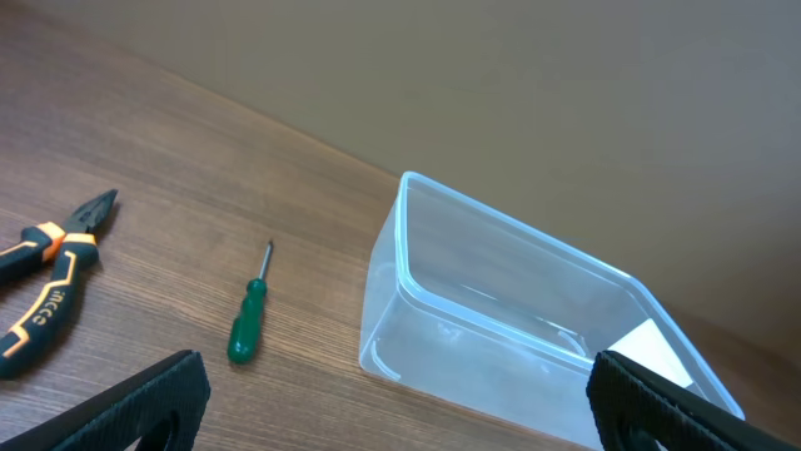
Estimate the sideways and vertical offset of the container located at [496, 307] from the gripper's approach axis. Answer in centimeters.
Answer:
Right: 10.3 cm and down: 20.4 cm.
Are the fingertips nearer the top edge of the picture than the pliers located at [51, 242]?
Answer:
No.
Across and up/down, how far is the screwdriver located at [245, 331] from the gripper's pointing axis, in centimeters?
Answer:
Left: 10.4 cm and down: 10.9 cm.
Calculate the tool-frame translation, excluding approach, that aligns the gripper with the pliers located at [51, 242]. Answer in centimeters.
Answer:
Left: 22.1 cm and down: 4.8 cm.
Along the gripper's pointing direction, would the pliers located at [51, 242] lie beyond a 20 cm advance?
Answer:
No.
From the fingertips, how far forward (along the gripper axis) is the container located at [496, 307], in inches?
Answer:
Approx. 11.5 in.
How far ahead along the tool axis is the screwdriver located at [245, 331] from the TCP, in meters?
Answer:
Approx. 0.141 m.
